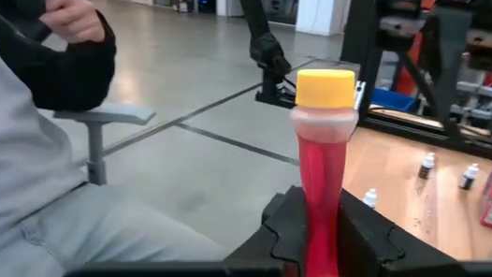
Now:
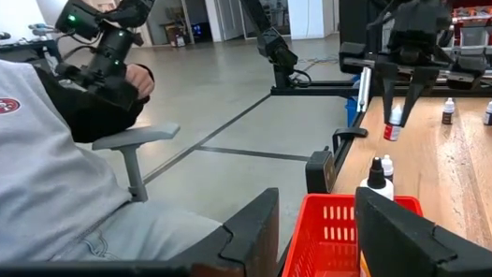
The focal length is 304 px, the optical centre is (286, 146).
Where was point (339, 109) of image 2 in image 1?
hidden
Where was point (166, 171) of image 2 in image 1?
[140, 142]
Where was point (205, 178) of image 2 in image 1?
[178, 157]
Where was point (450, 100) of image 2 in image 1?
[431, 155]
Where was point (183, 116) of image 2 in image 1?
[170, 87]
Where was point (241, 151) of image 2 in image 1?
[221, 136]
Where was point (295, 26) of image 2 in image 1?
[301, 18]
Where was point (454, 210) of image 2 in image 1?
out of view
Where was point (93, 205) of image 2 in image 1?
[39, 185]
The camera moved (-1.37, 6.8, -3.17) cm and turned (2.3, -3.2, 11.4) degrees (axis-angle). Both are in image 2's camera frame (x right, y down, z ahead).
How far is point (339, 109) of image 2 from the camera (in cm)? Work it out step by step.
In image 1: hidden, so can't triangulate
Estimated depth: about 308.1 cm
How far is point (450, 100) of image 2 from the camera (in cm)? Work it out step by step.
In image 1: (431, 155)
Lens distortion: small
With the camera's turn undone = (431, 155) rotated by (-2.3, 3.2, -11.4) degrees = (452, 136)
Parallax in y = 136 - 100 = 36 px
Pixels from centre = 136 - 146 = -10 px
Depth = (focal length * move down - pixels from centre * move ahead) / parallax = (304 * 6.8 - (-10) * (-3.17)) / 36 = (2067.2 - 31.7) / 36 = 2035.5 / 36 = 56.5 cm
